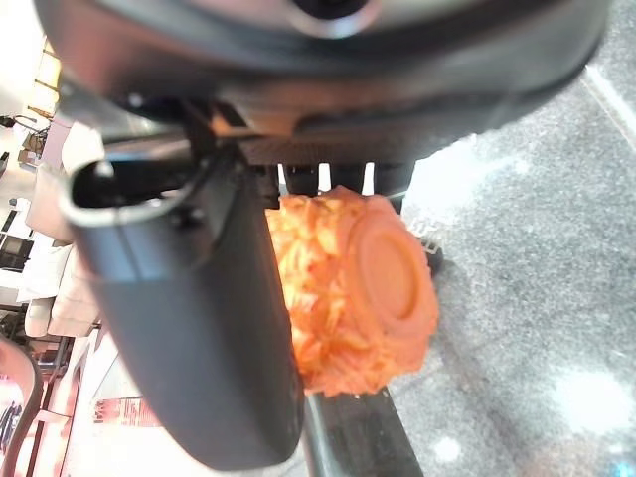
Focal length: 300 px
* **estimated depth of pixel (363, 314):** 9.9 cm.
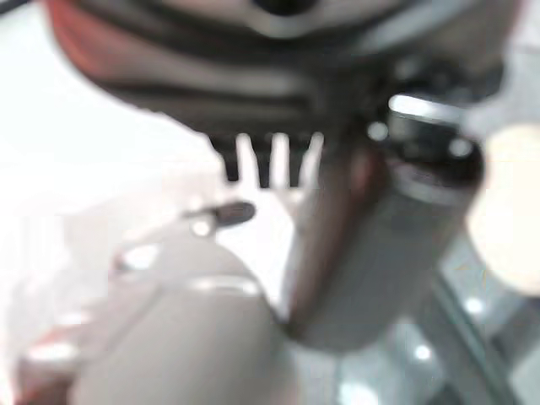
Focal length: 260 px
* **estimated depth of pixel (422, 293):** 6.9 cm.
